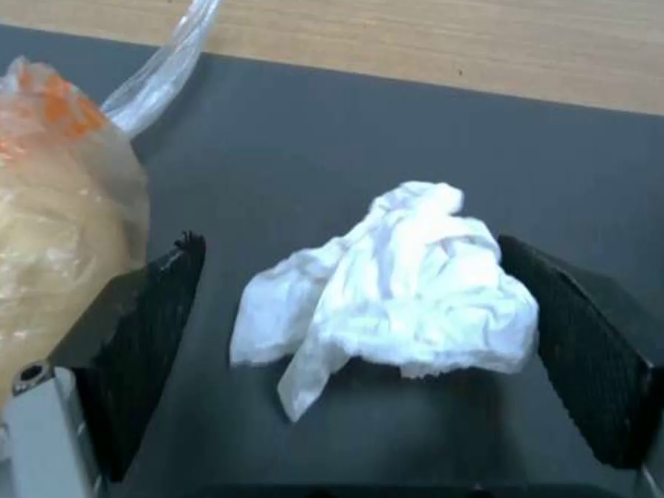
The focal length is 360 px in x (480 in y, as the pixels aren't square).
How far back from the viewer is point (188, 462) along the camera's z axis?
10.0 cm

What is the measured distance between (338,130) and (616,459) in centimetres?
14.1

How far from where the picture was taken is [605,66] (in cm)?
25.3

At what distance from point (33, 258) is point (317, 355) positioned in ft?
0.225

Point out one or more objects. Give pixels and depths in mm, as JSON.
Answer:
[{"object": "crumpled white tissue", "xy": [404, 296], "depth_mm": 90}]

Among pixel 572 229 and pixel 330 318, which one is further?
pixel 572 229

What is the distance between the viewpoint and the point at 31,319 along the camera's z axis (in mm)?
81

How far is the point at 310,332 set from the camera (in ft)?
0.312

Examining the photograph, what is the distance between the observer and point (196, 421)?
0.346ft

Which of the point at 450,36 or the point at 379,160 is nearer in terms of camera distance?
the point at 379,160

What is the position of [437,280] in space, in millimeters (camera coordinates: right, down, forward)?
(26, 6, 90)

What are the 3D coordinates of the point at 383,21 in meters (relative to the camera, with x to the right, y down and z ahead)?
(0.035, -0.116, 0.244)

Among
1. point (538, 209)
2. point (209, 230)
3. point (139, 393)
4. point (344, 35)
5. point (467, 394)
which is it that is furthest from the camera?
point (344, 35)

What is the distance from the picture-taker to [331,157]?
0.170 metres

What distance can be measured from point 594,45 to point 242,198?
27.7 centimetres

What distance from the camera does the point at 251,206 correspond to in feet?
0.493

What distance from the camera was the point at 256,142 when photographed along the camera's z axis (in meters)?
0.171

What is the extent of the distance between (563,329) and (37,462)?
11.4 centimetres
